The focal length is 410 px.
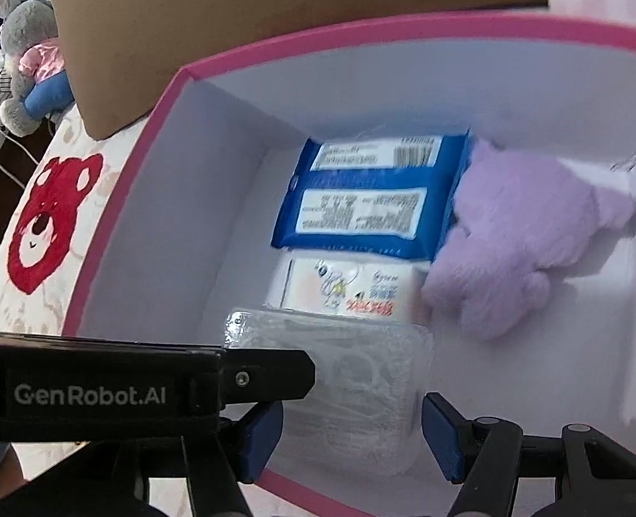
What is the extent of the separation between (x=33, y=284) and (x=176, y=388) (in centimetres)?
50.9

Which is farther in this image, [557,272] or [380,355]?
[557,272]

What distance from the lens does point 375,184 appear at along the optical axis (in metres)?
0.245

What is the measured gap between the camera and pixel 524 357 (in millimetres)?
188

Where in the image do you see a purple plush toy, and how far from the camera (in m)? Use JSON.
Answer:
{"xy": [519, 236], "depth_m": 0.180}

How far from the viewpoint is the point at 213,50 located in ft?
1.183

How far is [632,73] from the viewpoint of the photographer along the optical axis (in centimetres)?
12.7

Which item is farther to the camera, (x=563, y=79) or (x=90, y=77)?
(x=90, y=77)

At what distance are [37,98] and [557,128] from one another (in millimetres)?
1059

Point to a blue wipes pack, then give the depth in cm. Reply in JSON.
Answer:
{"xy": [374, 197], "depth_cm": 24.4}

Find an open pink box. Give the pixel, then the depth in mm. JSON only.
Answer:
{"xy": [408, 27], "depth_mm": 172}

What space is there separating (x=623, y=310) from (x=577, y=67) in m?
0.123

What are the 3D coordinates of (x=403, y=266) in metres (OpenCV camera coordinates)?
(0.045, 0.004, 0.217)

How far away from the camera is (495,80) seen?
0.178 m

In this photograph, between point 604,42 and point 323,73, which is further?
point 323,73

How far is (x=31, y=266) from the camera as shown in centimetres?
47.4

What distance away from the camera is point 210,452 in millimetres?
76

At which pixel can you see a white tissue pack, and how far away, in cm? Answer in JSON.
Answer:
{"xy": [352, 286], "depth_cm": 23.0}

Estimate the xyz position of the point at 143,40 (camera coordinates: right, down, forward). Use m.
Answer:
(-0.189, -0.238, 0.371)

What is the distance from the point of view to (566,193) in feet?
0.576

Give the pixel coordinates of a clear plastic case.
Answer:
[352, 369]

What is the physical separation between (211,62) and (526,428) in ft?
0.931
